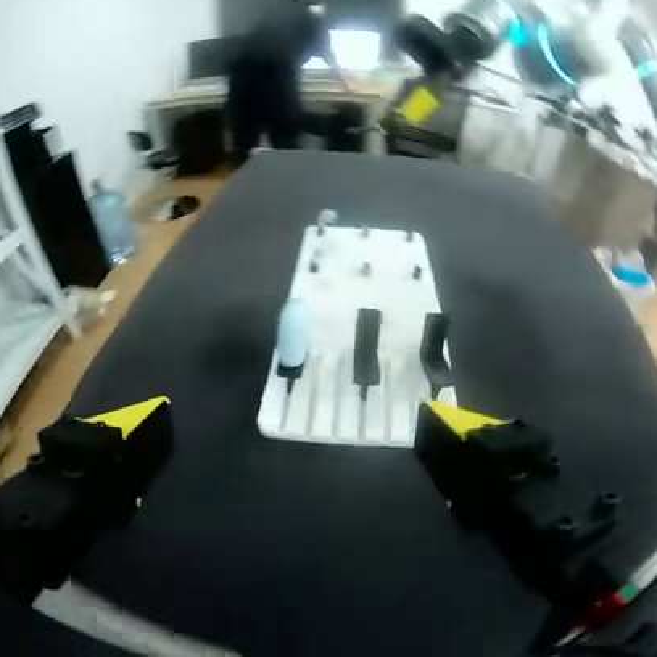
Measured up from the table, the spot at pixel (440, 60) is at 238 millimeters.
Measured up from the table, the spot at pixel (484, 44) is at 273 millimeters.
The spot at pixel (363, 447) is 0 millimeters above the table.
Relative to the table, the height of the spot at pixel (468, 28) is 292 millimeters.
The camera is 236 millimeters above the table.
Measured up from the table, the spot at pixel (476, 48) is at 265 millimeters.
